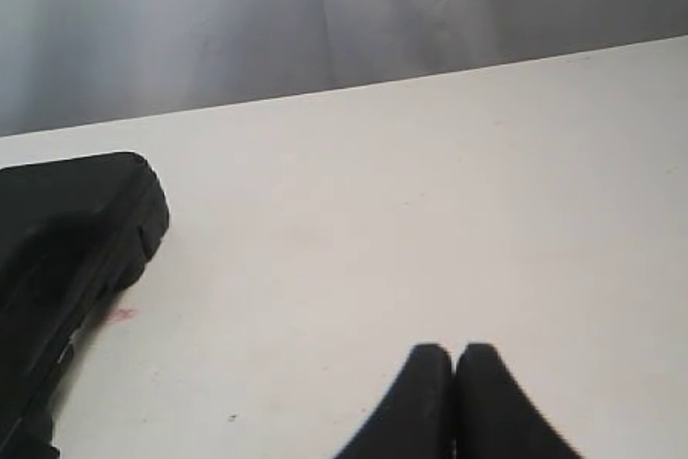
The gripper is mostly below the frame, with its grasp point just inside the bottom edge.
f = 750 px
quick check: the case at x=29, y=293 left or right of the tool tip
That's left.
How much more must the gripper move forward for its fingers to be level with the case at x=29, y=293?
Around 282 millimeters forward.
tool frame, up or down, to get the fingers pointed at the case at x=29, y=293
Move down.
